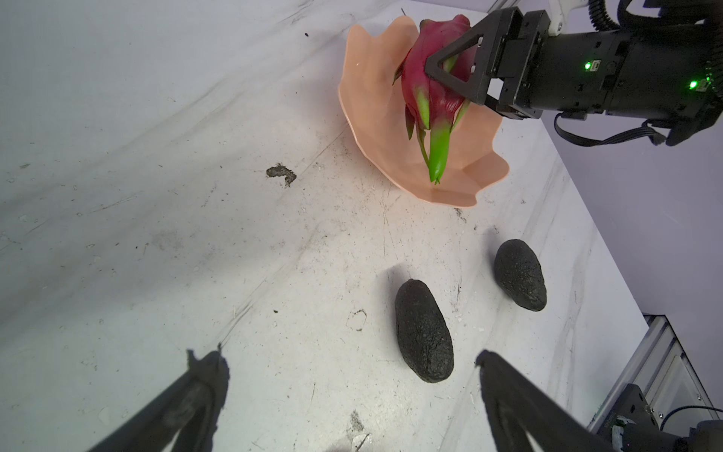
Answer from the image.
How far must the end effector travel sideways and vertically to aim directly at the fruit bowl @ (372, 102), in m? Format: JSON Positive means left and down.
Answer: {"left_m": -0.020, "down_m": -0.071}
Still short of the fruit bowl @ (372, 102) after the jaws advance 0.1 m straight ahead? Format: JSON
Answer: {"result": true}
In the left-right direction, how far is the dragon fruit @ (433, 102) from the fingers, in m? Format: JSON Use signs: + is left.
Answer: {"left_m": -0.075}
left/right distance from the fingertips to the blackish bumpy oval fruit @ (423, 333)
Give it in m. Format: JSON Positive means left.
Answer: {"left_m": -0.064}
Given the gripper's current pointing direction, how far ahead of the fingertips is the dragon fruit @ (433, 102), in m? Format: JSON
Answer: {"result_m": 0.211}
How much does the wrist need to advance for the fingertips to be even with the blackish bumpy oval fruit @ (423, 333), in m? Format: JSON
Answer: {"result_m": 0.111}
